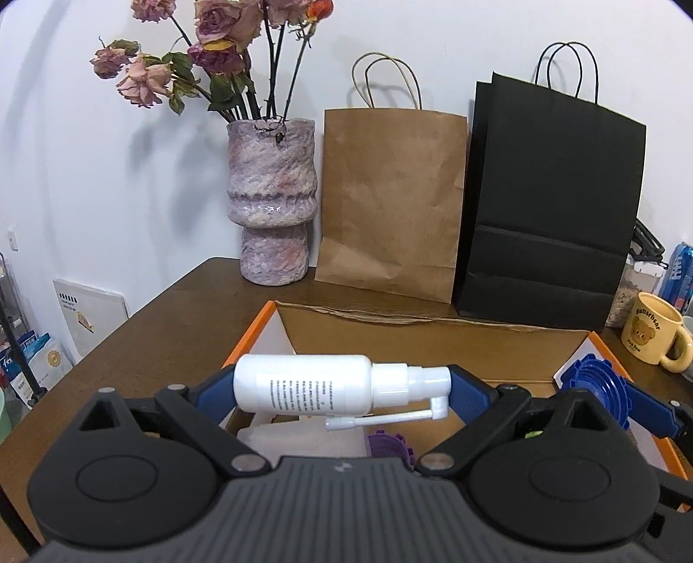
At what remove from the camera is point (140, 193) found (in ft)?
1.92

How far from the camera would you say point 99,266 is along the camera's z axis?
70.5 cm

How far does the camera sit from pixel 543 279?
0.38m

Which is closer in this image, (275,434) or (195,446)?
(195,446)

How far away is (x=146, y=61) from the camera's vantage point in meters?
0.27

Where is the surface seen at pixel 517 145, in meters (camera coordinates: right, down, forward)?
(0.213, -0.176, 0.329)

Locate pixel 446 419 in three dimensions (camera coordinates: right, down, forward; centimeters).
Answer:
(9.1, 11.7, 26.1)

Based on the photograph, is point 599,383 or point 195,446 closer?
point 195,446

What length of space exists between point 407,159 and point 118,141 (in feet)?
2.06

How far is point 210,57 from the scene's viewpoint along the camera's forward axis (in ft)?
0.87

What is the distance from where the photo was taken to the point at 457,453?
62mm

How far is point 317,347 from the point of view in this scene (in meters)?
0.31

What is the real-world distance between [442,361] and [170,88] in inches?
18.50

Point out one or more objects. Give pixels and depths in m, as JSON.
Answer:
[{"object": "white spray bottle", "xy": [302, 388], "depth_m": 0.123}, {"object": "purple ridged cap", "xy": [387, 446], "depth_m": 0.208}, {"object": "black paper bag", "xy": [545, 208], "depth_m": 0.348}, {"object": "open cardboard box", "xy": [433, 341], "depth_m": 0.293}, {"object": "brown paper bag", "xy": [390, 203], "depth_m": 0.435}]

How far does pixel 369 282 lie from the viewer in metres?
0.47

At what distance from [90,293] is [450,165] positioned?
3.226 feet

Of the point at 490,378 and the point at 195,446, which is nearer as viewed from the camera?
the point at 195,446

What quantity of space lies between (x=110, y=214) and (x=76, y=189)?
0.564ft
